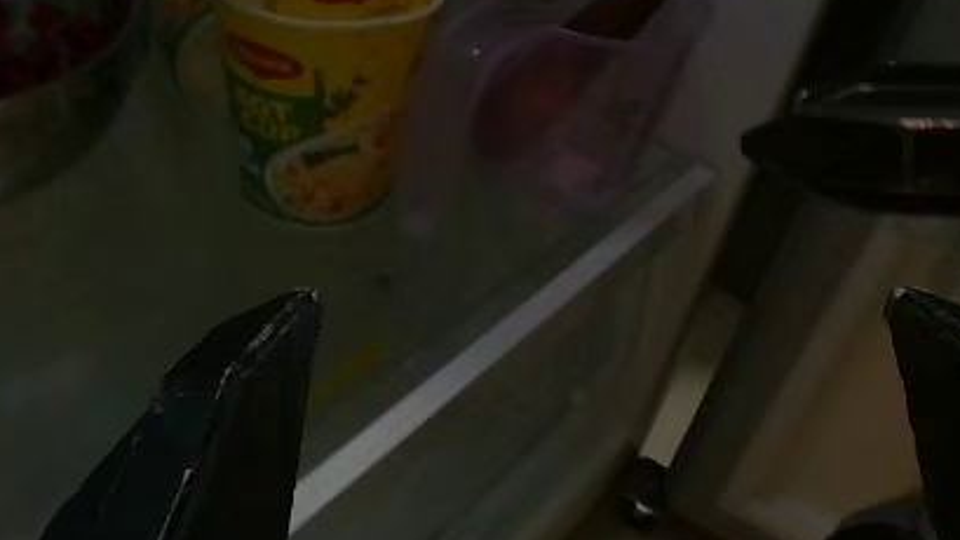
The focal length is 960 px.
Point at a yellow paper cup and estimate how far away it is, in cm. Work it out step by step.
Position in the image: (318, 88)
Endpoints: (218, 46), (404, 99)
Apparent size = sqrt((404 - 218)**2 + (99 - 46)**2) = 193 px
True size ~ 7.4 cm
Depth = focal length * true size / apparent size = 960 * 7.4 / 193 = 36.8 cm
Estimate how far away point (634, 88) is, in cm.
46.7
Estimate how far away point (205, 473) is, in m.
0.07
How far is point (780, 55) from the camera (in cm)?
48.0
